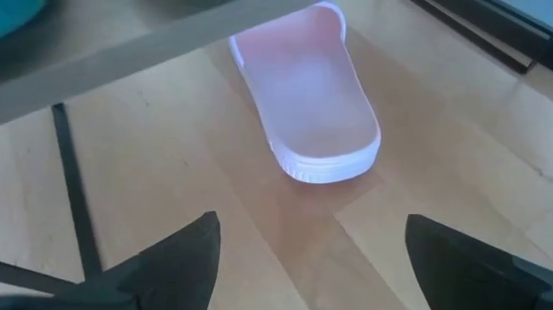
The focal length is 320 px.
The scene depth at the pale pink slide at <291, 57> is 0.278 m.
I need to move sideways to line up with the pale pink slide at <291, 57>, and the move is 0.010 m left.
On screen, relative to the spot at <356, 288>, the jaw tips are higher.
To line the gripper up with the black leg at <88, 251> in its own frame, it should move 0.149 m left and 0.070 m down.
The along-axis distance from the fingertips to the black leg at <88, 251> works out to 0.092 m.
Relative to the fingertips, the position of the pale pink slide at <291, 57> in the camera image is higher.
